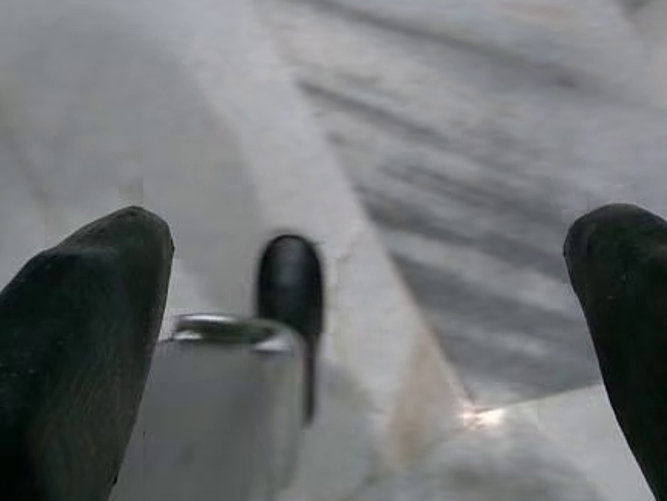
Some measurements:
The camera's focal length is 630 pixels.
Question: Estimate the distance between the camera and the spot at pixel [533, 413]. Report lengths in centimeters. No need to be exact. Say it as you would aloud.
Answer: sixty-two centimetres

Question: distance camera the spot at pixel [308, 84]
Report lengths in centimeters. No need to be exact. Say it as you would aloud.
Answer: sixty-two centimetres

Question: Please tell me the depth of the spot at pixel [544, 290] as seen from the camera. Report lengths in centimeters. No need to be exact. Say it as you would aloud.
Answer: sixty-two centimetres

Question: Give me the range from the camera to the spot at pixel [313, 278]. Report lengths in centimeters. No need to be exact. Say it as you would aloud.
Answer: sixty-one centimetres

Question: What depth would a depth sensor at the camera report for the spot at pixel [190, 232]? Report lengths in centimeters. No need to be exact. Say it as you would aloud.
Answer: sixty-three centimetres

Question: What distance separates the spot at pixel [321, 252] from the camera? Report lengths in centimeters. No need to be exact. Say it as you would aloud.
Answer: sixty-two centimetres

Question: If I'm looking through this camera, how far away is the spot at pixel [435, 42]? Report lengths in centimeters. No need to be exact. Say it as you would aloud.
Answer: sixty-one centimetres

